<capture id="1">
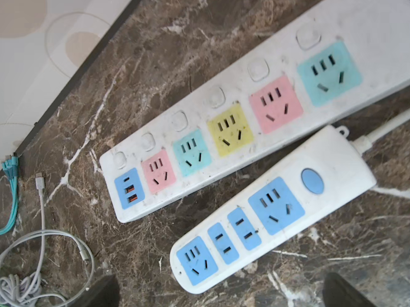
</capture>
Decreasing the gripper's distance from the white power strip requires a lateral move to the right.
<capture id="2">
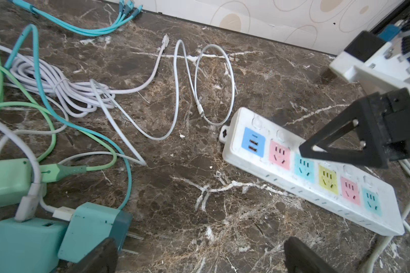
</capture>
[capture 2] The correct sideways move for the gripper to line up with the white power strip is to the right.
